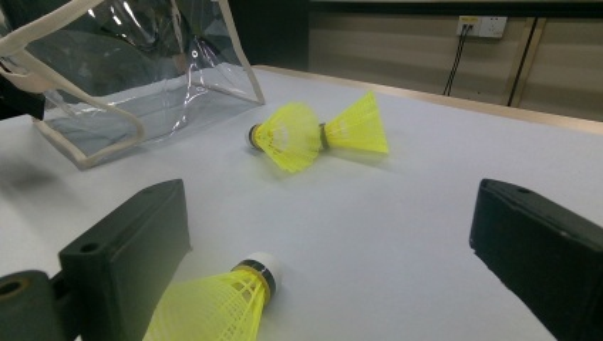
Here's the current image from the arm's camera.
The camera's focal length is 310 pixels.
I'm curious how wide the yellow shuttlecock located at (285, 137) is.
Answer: Approx. 6.0 cm.
